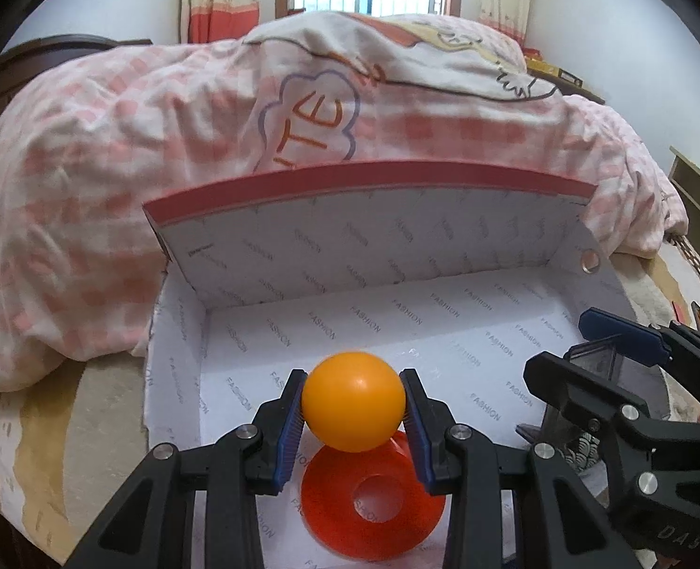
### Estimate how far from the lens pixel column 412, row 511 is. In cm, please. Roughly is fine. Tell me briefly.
The depth is 9 cm.

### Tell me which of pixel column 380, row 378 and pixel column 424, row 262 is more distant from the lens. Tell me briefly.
My answer is pixel column 424, row 262.

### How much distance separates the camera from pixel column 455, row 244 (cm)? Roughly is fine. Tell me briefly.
Maybe 17 cm.

